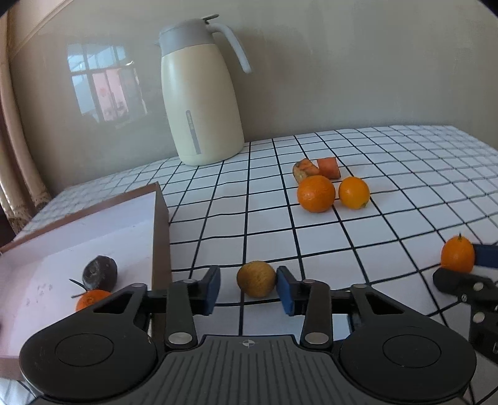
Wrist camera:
The breadth of the brown fruit seen at (256, 276) is about 26 mm.
In this photo, of the dark round fruit seen at (101, 272) and the brown fruit seen at (256, 276), the one closer to the camera is the brown fruit.
